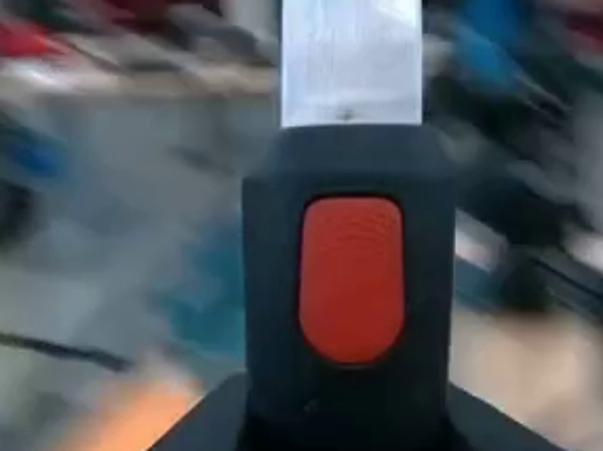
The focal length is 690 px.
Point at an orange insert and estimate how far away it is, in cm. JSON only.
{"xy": [348, 277], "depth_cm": 8.4}
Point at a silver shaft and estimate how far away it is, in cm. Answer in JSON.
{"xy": [348, 13], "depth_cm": 10.6}
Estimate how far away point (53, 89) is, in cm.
257.2
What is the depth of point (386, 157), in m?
0.086
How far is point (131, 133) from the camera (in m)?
3.556
